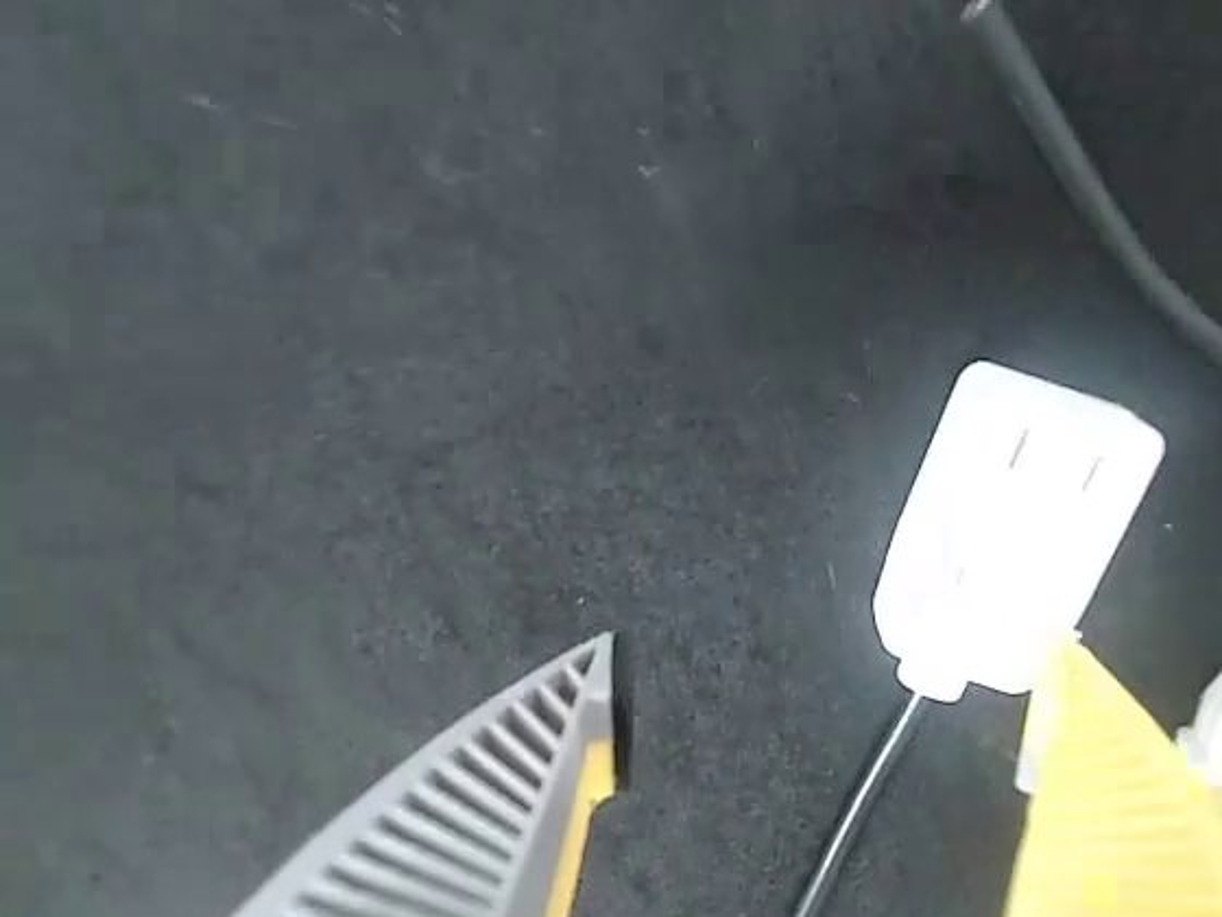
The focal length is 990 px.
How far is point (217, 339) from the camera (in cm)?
18.0
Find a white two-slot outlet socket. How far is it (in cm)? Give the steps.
Pixel: (1015, 536)
Edges: (940, 701), (1070, 389)
Size in the image = sqrt((1070 - 940)^2 + (701 - 389)^2) = 338 px
Actual size ≈ 5.6 cm
Depth = focal length * actual size / size in the image = 990 * 5.6 / 338 = 16.4 cm
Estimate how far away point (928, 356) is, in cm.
16.9
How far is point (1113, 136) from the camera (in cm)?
15.7
